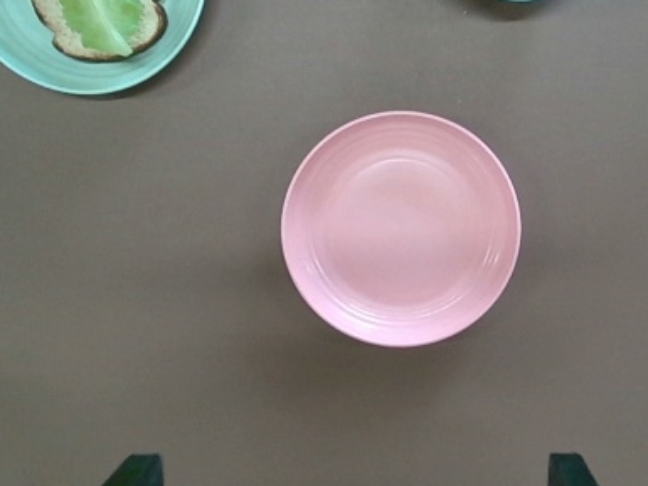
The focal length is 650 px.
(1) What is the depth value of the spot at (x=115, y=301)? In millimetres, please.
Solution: 596
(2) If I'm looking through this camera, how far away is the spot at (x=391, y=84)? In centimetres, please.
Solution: 53.9
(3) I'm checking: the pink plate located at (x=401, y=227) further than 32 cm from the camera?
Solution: Yes
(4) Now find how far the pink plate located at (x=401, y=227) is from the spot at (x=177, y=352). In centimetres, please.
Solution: 22.7
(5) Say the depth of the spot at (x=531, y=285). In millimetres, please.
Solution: 557
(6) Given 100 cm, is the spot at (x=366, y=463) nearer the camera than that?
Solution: Yes
